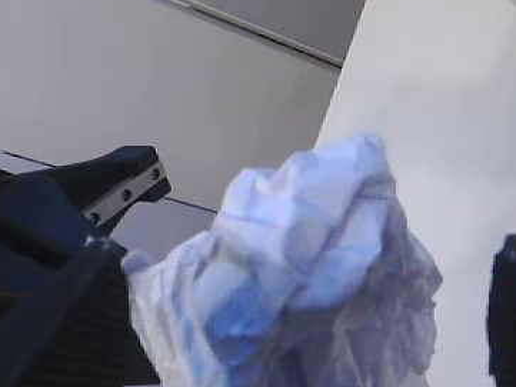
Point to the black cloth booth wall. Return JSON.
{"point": null}
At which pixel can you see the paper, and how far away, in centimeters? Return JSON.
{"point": [308, 294], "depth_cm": 12}
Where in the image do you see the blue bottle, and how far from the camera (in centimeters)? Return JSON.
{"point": null, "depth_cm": null}
